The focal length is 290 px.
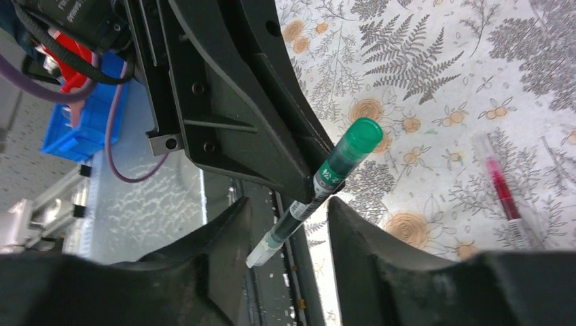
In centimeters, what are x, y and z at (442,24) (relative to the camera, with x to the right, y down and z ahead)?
(17.5, -16.4, 33.6)

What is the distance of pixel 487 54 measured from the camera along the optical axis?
0.979 feet

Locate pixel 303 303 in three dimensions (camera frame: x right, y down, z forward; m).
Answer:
(0.014, 0.153, 0.326)

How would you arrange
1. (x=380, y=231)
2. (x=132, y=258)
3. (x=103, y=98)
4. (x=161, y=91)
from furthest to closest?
1. (x=103, y=98)
2. (x=132, y=258)
3. (x=161, y=91)
4. (x=380, y=231)

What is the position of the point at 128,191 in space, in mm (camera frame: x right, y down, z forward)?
(-334, 51, 599)

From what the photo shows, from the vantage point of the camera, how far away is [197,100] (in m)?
0.15

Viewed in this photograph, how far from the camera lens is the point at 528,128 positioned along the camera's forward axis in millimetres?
259

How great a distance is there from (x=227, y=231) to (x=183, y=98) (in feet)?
0.26

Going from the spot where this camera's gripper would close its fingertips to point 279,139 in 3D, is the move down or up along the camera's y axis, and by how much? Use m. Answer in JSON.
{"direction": "up", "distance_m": 0.028}

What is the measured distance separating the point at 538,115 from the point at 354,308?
28.5cm

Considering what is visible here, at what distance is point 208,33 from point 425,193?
0.25 meters

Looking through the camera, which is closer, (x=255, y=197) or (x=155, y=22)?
(x=155, y=22)

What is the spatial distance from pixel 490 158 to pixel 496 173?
0.048ft

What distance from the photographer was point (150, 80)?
150 mm

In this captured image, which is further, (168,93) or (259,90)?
(168,93)

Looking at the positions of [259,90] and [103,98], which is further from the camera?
[103,98]

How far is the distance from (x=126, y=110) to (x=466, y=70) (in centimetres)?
72.8

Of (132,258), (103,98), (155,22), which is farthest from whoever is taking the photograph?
(103,98)

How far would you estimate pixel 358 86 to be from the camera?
0.37 m

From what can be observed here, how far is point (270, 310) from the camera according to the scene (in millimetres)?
340

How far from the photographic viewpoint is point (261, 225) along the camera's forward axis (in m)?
0.38

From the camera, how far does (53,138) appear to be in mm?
733

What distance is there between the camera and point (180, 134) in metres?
0.16

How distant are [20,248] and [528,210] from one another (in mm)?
1014

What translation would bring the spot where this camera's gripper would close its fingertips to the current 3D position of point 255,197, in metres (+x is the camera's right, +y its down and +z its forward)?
(-0.048, 0.025, 0.256)

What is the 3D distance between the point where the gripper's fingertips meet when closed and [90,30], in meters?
0.15

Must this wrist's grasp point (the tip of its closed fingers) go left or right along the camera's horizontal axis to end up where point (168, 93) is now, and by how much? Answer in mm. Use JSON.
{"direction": "left", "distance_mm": 65}
